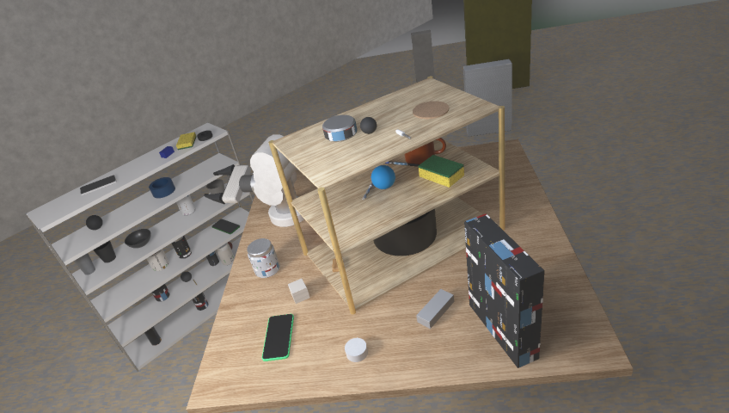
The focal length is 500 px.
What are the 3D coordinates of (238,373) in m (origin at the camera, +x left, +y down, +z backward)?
(0.305, 0.405, -1.214)

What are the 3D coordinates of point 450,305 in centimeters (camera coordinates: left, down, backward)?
(-21.7, 25.2, -127.2)

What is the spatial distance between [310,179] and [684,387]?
179.0 cm

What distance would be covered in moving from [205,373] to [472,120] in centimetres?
90.2

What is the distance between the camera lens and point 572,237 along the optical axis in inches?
108.24

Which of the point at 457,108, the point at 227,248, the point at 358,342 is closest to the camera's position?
the point at 358,342

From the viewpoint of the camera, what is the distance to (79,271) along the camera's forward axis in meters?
2.31

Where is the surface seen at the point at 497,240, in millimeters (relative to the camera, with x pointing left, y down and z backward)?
(-276, 71, -1042)

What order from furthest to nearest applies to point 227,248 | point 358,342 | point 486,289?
point 227,248 → point 358,342 → point 486,289

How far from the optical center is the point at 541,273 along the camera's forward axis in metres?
0.95

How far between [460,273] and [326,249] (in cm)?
41.3

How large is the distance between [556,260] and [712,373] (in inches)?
47.45

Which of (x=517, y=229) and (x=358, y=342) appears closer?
(x=358, y=342)

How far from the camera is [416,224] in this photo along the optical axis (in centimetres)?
138.3

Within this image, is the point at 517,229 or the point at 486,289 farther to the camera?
the point at 517,229

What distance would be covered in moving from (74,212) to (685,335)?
261.4cm

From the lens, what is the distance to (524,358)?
1.09m

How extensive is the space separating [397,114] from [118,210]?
1626 millimetres

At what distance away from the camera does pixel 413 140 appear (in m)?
1.19

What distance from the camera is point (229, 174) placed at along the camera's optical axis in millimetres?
1744

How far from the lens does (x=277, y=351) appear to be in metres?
1.24

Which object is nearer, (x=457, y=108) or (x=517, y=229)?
(x=457, y=108)

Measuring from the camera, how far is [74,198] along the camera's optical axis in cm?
212.6
